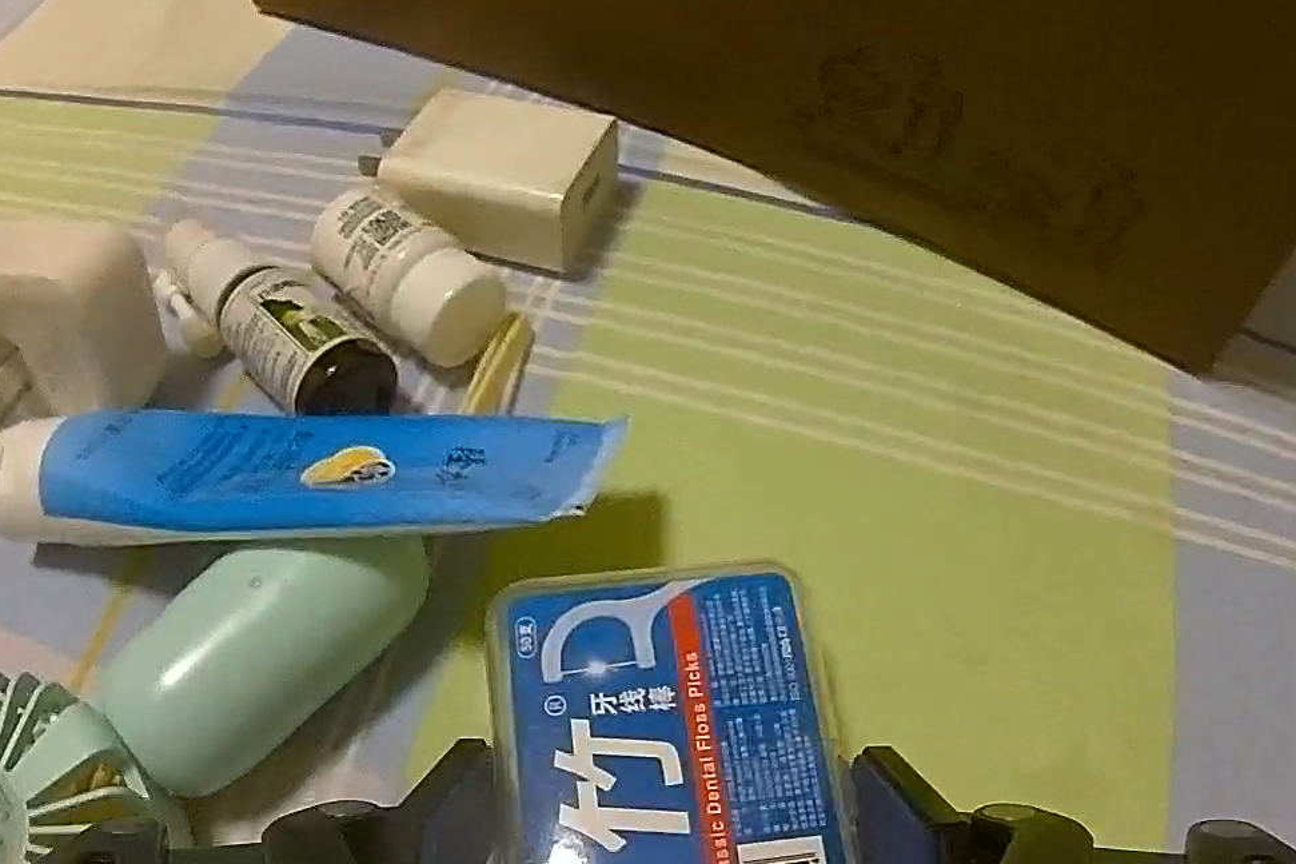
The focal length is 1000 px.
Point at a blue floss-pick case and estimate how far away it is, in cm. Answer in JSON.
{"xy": [693, 807], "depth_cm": 13.0}
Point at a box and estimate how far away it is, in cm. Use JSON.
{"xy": [813, 46], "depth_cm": 22.2}
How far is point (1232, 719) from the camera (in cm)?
19.1
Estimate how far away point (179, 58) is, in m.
0.295
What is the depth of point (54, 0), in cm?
32.2
